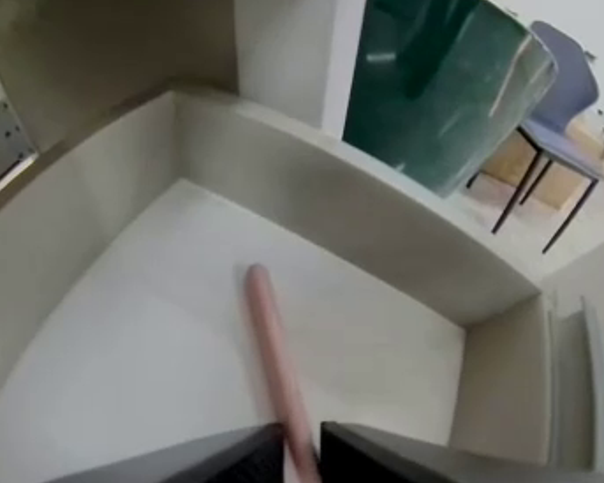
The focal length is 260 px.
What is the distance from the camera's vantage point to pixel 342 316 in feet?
0.431

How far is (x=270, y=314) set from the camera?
0.113 meters

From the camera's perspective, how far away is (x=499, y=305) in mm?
129

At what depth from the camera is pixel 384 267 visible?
5.72 inches

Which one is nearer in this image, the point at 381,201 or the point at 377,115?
the point at 381,201

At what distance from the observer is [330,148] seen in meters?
0.123

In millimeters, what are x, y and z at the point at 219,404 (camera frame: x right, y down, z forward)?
(-35, 66, 93)

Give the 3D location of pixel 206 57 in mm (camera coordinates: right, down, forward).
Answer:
(-52, -106, 137)

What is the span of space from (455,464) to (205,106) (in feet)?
0.578

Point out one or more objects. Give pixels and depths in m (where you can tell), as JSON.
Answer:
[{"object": "chair", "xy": [567, 78]}, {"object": "open drawer", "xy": [106, 378], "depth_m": 0.086}, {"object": "pink stick", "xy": [272, 337], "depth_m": 0.107}, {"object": "dark green tub", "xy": [448, 89], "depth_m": 0.290}]

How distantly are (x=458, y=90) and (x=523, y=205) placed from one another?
1.209m

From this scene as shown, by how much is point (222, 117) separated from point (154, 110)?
0.034 metres

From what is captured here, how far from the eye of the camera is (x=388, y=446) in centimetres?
7.0

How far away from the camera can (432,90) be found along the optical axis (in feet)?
0.972

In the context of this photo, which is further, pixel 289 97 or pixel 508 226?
pixel 508 226

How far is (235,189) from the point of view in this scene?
0.501ft

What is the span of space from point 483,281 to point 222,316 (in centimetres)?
13.5

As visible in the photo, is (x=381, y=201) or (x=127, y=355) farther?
(x=381, y=201)
